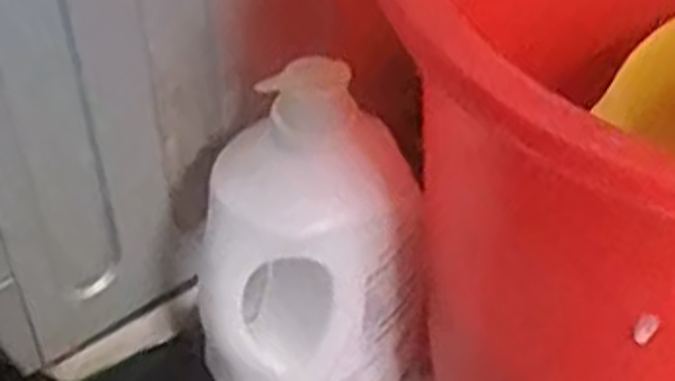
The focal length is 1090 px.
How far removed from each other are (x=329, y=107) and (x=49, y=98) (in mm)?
185

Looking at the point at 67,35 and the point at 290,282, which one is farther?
the point at 290,282

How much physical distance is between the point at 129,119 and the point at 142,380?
0.229 metres

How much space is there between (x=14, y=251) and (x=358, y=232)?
244mm

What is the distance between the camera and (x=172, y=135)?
0.800 metres

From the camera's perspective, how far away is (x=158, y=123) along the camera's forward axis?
2.580 ft

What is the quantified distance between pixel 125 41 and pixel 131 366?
28.9 centimetres

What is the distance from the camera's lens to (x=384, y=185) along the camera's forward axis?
2.536 ft

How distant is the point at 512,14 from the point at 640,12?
13.7cm

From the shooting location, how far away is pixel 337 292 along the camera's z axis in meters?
0.814

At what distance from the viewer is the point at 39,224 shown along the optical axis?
2.537 feet

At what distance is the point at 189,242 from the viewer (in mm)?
866

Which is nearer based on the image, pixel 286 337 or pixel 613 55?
pixel 286 337

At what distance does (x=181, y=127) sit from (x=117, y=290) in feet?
0.459

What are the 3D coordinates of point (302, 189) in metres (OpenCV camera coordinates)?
(-0.025, -0.001, 0.772)

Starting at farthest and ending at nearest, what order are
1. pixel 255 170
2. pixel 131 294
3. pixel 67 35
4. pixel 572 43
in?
1. pixel 572 43
2. pixel 131 294
3. pixel 255 170
4. pixel 67 35

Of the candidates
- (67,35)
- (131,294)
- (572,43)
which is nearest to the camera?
(67,35)

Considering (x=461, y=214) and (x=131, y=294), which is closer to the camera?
(x=461, y=214)

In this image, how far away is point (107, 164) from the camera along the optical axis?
775 mm

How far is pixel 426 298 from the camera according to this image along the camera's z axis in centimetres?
87.3

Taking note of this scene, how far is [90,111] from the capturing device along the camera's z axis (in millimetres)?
743

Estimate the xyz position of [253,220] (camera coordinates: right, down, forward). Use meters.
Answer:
(-0.060, 0.022, 0.780)

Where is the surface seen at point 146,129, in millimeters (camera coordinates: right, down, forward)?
(-136, -44, 783)
